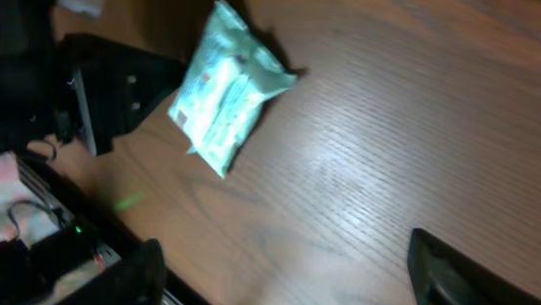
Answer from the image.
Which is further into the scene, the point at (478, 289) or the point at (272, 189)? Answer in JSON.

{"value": "point at (272, 189)"}

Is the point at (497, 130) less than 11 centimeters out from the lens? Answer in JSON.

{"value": false}

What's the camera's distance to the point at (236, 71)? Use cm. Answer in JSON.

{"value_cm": 23.0}

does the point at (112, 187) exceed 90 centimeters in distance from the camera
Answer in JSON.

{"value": false}

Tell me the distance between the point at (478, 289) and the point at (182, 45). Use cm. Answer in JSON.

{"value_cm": 27.8}

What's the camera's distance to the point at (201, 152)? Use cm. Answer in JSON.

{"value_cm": 29.0}

